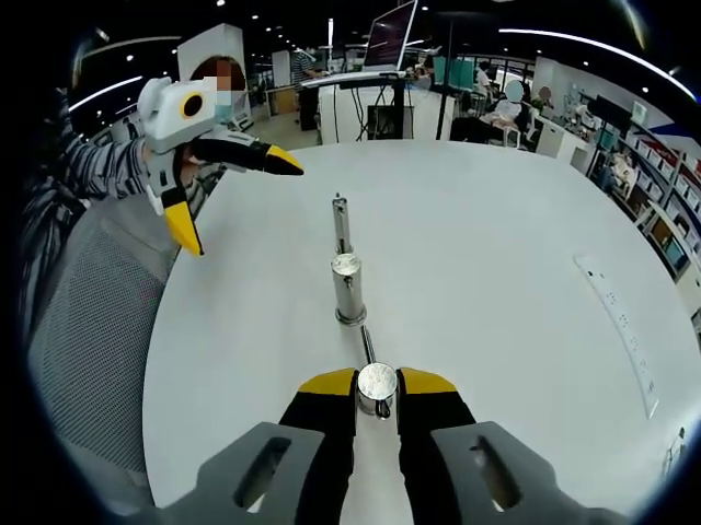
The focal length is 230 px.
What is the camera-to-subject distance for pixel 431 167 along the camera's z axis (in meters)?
0.401

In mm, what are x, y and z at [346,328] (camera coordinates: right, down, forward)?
(-15, 52, 190)

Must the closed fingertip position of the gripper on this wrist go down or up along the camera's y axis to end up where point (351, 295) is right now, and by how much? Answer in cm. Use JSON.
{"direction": "up", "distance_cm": 4.1}

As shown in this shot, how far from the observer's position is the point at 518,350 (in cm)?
16.7

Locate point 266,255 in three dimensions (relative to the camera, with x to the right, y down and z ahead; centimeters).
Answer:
(-11.2, -1.4, 25.0)

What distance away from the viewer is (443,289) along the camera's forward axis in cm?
21.6

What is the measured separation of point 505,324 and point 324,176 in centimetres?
34.8

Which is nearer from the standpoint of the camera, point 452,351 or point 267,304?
point 452,351

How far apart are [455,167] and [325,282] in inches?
14.04

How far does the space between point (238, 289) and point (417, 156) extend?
0.415 metres

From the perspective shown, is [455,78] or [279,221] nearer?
[279,221]

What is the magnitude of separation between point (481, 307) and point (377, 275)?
108 millimetres

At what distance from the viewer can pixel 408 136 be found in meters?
1.834

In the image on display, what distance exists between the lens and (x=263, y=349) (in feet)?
0.575

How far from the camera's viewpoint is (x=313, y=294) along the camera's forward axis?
0.214 metres

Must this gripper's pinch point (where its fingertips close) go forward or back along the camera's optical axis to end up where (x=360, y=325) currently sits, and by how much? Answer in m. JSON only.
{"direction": "forward", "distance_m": 0.067}

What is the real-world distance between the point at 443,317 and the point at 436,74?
1.869m

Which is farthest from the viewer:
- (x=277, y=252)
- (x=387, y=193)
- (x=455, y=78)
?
(x=455, y=78)

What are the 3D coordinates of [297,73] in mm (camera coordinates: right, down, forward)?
(-888, -2584, 2184)

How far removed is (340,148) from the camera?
47.1 centimetres

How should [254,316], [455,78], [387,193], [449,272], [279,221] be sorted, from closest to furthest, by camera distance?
[254,316]
[449,272]
[279,221]
[387,193]
[455,78]

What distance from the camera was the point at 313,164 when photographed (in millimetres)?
412

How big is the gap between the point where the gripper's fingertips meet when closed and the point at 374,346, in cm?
5.4

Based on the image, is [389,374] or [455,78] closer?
[389,374]

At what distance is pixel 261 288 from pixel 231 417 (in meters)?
0.130

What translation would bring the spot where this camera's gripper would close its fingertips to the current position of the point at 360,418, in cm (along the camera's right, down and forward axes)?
(-0.6, 4.7, 1.5)

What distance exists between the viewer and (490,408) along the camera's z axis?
5.38 inches
